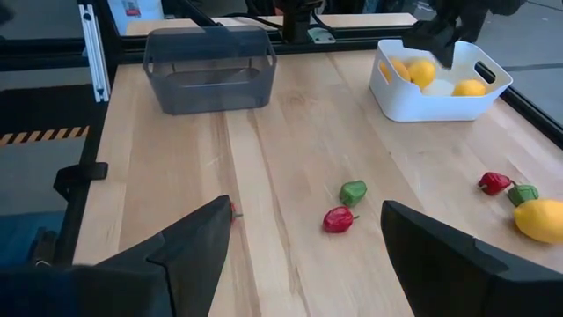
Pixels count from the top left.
Question: the point at (164, 73) further than 86 cm from cam
Answer: no

Question: the point at (393, 93) further than 69 cm from cam
Answer: no

Question: the point at (44, 116) further than 65 cm from cam
Answer: yes

Question: the point at (419, 70) further than 120 cm from cam
Answer: no

